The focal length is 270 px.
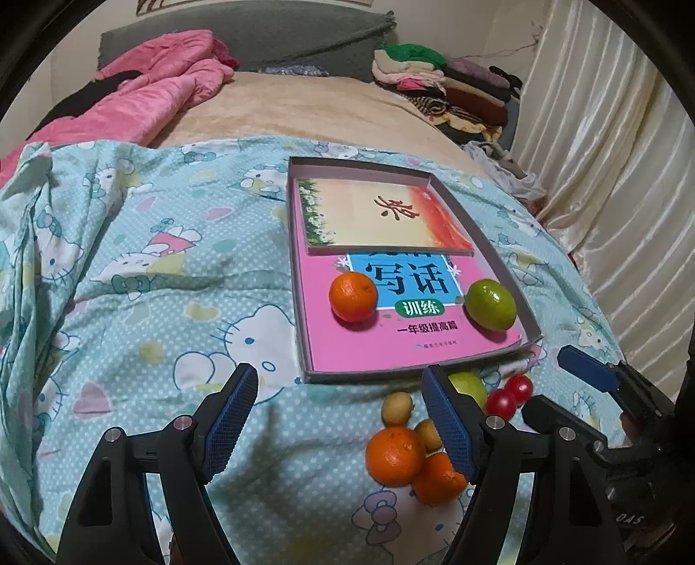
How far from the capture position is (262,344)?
0.628ft

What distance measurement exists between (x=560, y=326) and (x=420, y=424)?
10.11 inches

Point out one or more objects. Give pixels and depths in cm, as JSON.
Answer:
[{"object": "pale blue cartoon-cat quilt", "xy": [182, 278], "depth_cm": 20.0}]

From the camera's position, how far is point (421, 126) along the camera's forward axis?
2.378 feet

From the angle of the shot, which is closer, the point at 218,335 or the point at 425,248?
the point at 218,335

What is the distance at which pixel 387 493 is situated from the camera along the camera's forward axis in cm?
14.3

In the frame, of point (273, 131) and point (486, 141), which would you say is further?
point (486, 141)

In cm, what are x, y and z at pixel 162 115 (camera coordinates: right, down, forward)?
(-38.5, -39.1, 37.8)

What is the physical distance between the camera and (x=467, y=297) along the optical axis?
236 mm

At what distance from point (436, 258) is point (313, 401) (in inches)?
8.31

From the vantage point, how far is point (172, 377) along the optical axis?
5.99 inches

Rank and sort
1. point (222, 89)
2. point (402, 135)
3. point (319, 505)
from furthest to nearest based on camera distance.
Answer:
point (222, 89) > point (402, 135) > point (319, 505)

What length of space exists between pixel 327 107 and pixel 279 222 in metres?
0.627

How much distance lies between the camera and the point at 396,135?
0.593 meters

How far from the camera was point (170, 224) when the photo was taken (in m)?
0.239

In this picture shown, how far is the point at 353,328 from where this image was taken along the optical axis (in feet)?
0.697

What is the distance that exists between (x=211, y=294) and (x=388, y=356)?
156 millimetres

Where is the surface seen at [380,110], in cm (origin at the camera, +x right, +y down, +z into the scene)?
(13.1, -63.6, 74.4)
